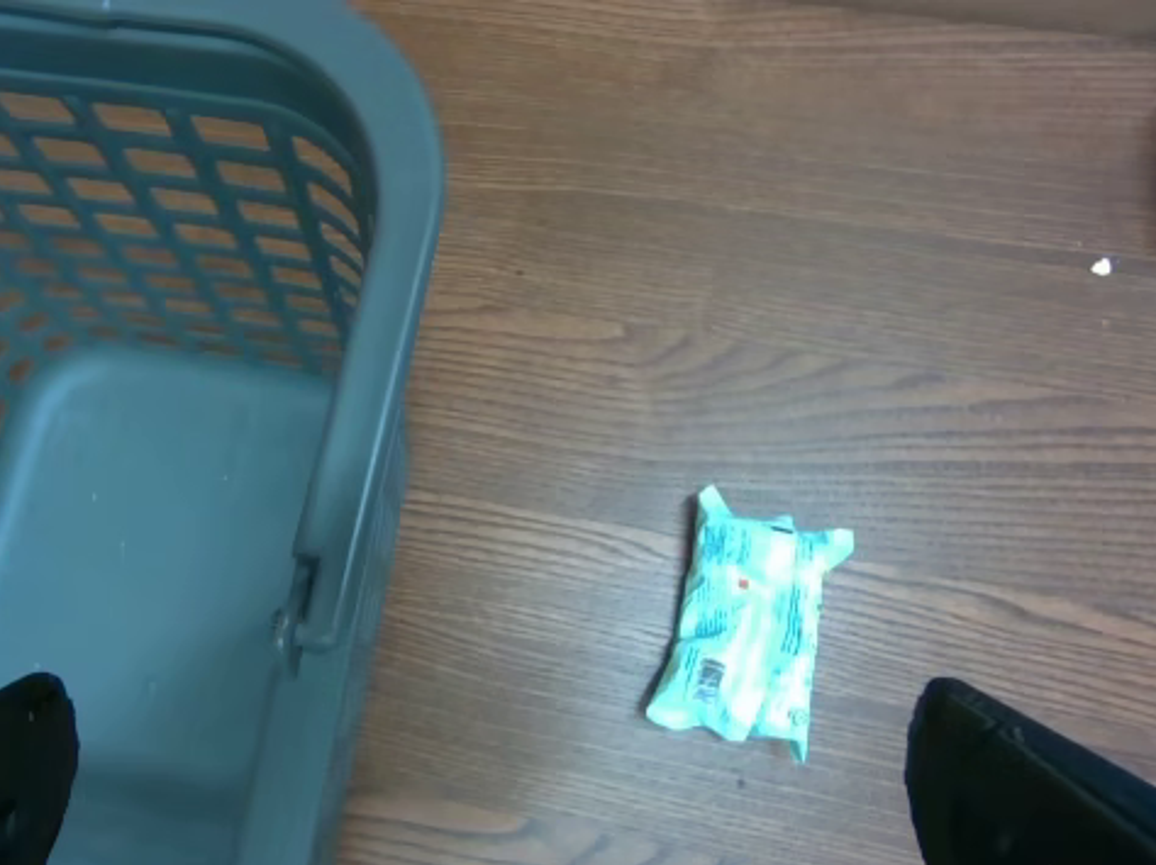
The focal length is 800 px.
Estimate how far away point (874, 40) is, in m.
0.524
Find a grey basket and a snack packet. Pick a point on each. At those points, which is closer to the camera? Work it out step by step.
Grey basket: pixel (69, 210), depth: about 31.8 cm
Snack packet: pixel (735, 685), depth: about 40.1 cm
Comparison: 31.8 < 40.1
Closer: grey basket
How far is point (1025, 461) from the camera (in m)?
0.446
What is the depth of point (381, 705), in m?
0.433
